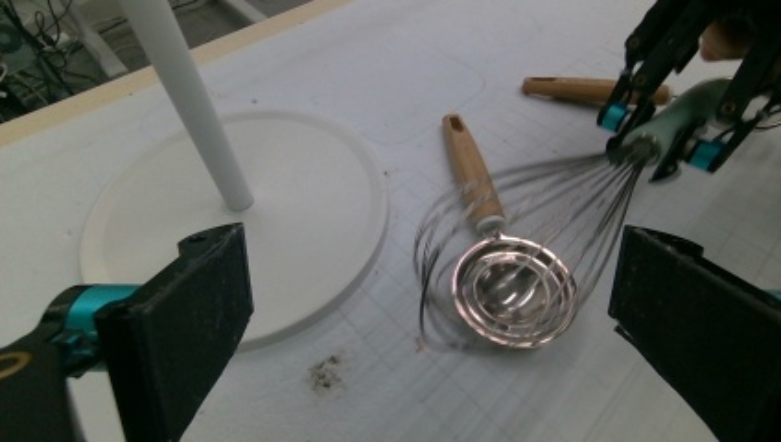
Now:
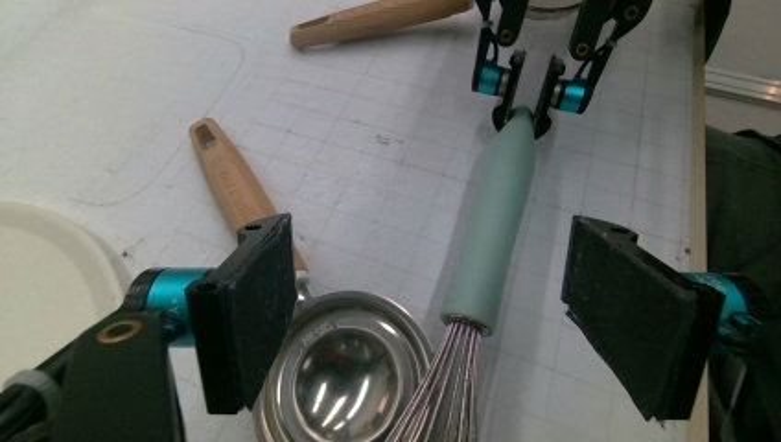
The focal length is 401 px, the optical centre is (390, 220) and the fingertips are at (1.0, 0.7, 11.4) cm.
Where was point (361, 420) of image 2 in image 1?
[530, 308]
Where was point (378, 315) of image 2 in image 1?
[546, 265]
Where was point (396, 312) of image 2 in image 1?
[560, 265]
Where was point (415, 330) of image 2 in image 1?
[569, 283]
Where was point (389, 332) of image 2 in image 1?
[551, 275]
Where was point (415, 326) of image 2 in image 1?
[571, 278]
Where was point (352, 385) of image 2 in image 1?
[523, 289]
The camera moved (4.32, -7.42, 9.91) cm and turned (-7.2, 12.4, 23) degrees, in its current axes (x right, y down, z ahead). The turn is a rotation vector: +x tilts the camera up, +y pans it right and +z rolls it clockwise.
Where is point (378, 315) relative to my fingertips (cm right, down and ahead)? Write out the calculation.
Same point in image 1: (546, 265)
Lens distortion: small
With the camera's turn undone = (546, 265) rotated by (7.2, -12.4, -23) degrees = (450, 170)
Parallax in y = 170 - 315 = -145 px
Pixels from centre = 170 - 220 = -50 px
Depth = (focal length * move down - pixels from centre * move ahead) / parallax = (401 * (-7.42) - (-50) * 9.91) / (-145) = (-2975.42 - (-495.5)) / (-145) = -2479.92 / (-145) = 17.1 cm
Right of the camera = (x - centre x) * depth / focal length = (378 - 390) * 17.1 / 401 = -0.5 cm
Down from the camera = (y - centre y) * depth / focal length = (315 - 220) * 17.1 / 401 = 4.1 cm
Offset = (right, down, depth) - fingertips = (-0.5, 4.1, 17.1) - (1.0, 0.7, 11.4) = (-1.5, 3.4, 5.7) cm
Would closing now pinch that exact spot? no
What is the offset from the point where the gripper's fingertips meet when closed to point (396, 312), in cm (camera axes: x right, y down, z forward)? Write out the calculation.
Same point in image 1: (560, 265)
Lens distortion: small
With the camera's turn undone = (560, 265) rotated by (7.2, -12.4, -23) degrees = (461, 165)
Parallax in y = 165 - 312 = -147 px
Pixels from centre = 165 - 220 = -55 px
Depth = (focal length * move down - pixels from centre * move ahead) / parallax = (401 * (-7.42) - (-55) * 9.91) / (-147) = (-2975.42 - (-545.05)) / (-147) = -2430.37 / (-147) = 16.5 cm
Right of the camera = (x - centre x) * depth / focal length = (396 - 390) * 16.5 / 401 = 0.2 cm
Down from the camera = (y - centre y) * depth / focal length = (312 - 220) * 16.5 / 401 = 3.8 cm
Offset = (right, down, depth) - fingertips = (0.2, 3.8, 16.5) - (1.0, 0.7, 11.4) = (-0.8, 3.1, 5.1) cm
Would closing now pinch that exact spot? no
